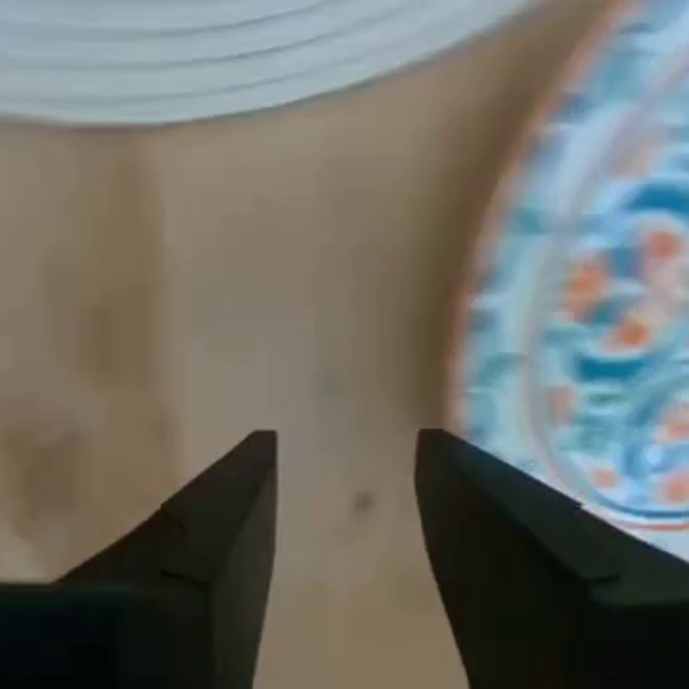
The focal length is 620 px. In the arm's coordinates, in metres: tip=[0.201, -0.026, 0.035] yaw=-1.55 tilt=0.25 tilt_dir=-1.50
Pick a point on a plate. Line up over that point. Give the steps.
Plate: at (672, 376)
Where the gripper would land: (286, 367)
Error right in the image: about 0.112 m
Error up in the image: about -0.011 m
Image right, in the arm's axes = (cos(yaw), sin(yaw)) = (cos(-1.55), sin(-1.55)) = (0.021, -1.000)
Image up, in the arm's axes = (-sin(yaw), cos(yaw)) = (1.000, 0.021)
Move = error right * image right + error up * image up = 0.112 * (0.021, -1.000) + (-0.011) * (1.000, 0.021) = (-0.009, -0.112) m
Goal = tip + move = (0.201, -0.026) + (-0.009, -0.112) = (0.192, -0.138) m
Length of the move = sqrt((-0.009)^2 + (-0.112)^2) = 0.112 m
Lined up already (within 0.02 m)? 0.112 >= 0.02, so no
